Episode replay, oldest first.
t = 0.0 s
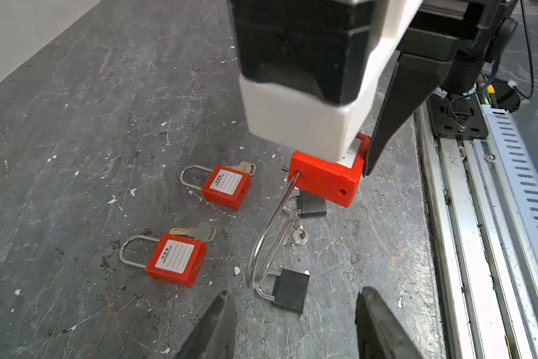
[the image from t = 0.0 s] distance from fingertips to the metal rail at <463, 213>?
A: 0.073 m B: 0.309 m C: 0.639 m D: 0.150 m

B

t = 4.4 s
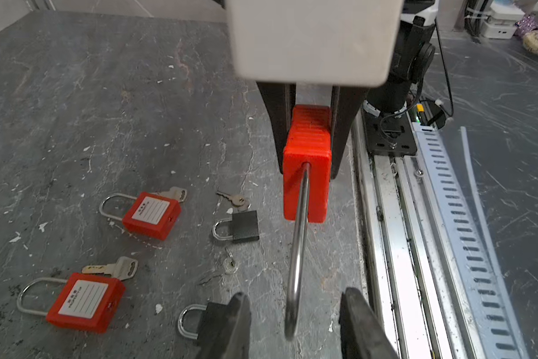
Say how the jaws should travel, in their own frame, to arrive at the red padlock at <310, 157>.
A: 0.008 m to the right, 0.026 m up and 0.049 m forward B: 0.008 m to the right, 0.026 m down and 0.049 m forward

A

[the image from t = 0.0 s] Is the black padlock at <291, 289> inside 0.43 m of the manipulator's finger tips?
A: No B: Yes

B

